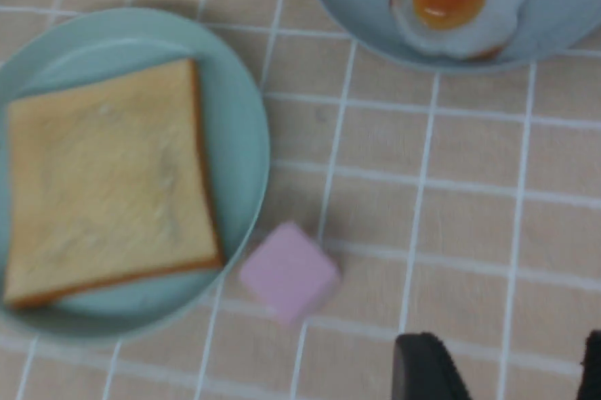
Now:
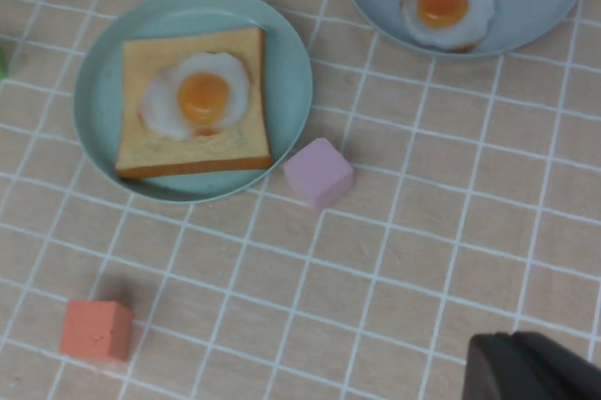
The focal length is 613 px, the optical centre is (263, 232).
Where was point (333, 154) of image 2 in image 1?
[307, 249]
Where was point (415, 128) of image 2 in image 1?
[421, 179]
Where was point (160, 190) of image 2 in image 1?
[74, 319]
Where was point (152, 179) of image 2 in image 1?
[62, 301]
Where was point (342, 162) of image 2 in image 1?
[320, 261]
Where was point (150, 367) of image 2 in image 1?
out of view
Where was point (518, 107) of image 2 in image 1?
[567, 132]
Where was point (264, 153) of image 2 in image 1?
[210, 251]
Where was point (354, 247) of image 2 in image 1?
[356, 371]
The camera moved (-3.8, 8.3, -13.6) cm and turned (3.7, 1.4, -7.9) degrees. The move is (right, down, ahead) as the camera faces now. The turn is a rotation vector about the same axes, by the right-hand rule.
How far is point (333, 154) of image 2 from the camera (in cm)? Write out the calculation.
Same point in image 1: (307, 249)
Lens distortion: small
With the camera's turn undone = (307, 249) rotated by (-3.7, -1.4, 7.9) degrees = (287, 293)
Parallax in y = 293 - 154 = 139 px
Pixels from centre = 293 - 232 = 61 px
Depth = (focal length * move down - pixels from centre * move ahead) / parallax = (613 * 8.3 - 61 * (-13.6)) / 139 = (5087.9 - (-829.6)) / 139 = 5917.5 / 139 = 42.6 cm
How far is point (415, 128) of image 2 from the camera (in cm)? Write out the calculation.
Same point in image 1: (421, 179)
Lens distortion: small
With the camera's turn undone = (421, 179) rotated by (-3.7, -1.4, 7.9) degrees = (408, 240)
Parallax in y = 240 - 128 = 112 px
Pixels from centre = 240 - 232 = 8 px
Depth = (focal length * move down - pixels from centre * move ahead) / parallax = (613 * 8.3 - 8 * (-13.6)) / 112 = (5087.9 - (-108.8)) / 112 = 5196.7 / 112 = 46.4 cm
